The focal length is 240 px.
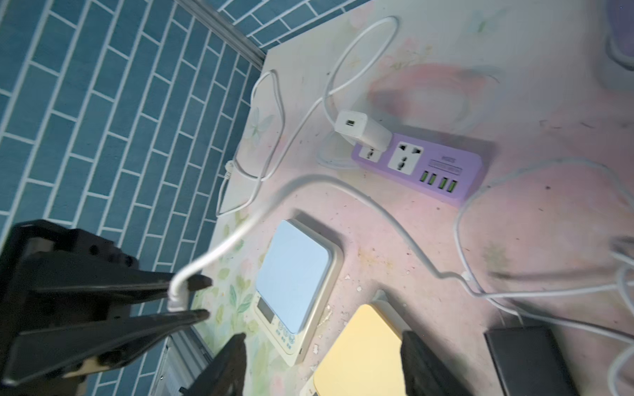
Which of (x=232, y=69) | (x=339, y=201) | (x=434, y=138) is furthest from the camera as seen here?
(x=232, y=69)

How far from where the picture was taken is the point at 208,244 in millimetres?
686

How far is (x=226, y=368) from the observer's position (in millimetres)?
74

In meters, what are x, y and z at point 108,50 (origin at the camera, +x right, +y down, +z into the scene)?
(-0.418, -0.275, 0.487)

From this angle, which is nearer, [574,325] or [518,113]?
[574,325]

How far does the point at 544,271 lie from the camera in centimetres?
20.9

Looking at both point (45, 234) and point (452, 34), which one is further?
point (452, 34)

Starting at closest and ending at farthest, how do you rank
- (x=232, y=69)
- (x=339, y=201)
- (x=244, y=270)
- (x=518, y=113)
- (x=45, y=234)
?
(x=45, y=234) → (x=518, y=113) → (x=339, y=201) → (x=244, y=270) → (x=232, y=69)

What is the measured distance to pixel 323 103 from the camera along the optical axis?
454 millimetres

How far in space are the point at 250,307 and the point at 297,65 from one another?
1.624 feet

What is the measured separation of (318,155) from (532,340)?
351 mm

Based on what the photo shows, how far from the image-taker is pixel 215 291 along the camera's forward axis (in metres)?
0.546

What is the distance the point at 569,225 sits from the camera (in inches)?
8.14

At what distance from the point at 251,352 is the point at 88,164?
1.570 ft

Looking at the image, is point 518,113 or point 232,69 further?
point 232,69

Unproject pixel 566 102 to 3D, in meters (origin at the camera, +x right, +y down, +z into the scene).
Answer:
(0.240, -0.086, 0.231)

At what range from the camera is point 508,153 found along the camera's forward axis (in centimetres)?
25.0

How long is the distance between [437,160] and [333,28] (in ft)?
1.277

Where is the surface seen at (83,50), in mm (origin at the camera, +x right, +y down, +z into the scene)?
(-445, -262, 461)

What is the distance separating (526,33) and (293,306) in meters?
0.421

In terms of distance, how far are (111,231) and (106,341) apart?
1.758 feet

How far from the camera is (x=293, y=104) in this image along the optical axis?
1.726 feet

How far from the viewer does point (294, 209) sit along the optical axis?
17.42 inches
